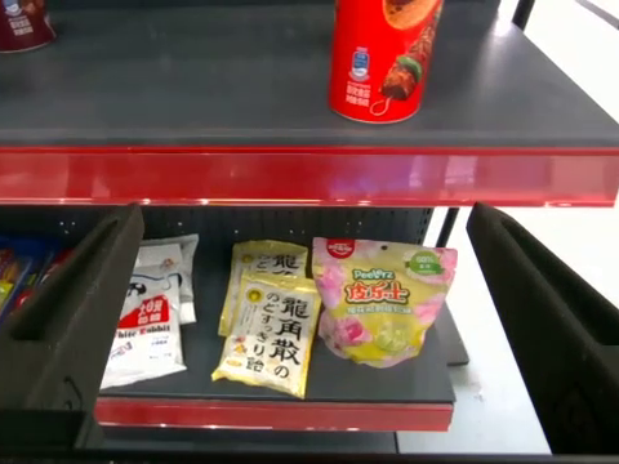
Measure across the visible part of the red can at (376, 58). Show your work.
True size ≈ 5.9 cm
Opposite edges: (333, 55), (429, 63)
Size in pixels = √((429 − 333)² + (63 − 55)²) = 96 px
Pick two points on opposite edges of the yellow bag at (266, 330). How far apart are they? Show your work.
True size ≈ 11.9 cm
Opposite edges: (233, 324), (312, 339)
Size in pixels = √((312 − 233)² + (339 − 324)²) = 80 px
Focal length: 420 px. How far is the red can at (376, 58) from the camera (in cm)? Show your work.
Distance = focal length × true size / size in pixels = 420 × 5.9 / 96 = 25.8 cm
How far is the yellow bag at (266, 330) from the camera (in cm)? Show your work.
Distance = focal length × true size / size in pixels = 420 × 11.9 / 80 = 62.5 cm
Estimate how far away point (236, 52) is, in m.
0.387
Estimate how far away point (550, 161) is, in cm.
26.6
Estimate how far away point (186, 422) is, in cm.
60.7
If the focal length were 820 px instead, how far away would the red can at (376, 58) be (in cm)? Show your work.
Distance = focal length × true size / size in pixels = 820 × 5.9 / 96 = 50.4 cm
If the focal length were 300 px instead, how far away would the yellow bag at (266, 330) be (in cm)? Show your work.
Distance = focal length × true size / size in pixels = 300 × 11.9 / 80 = 44.6 cm
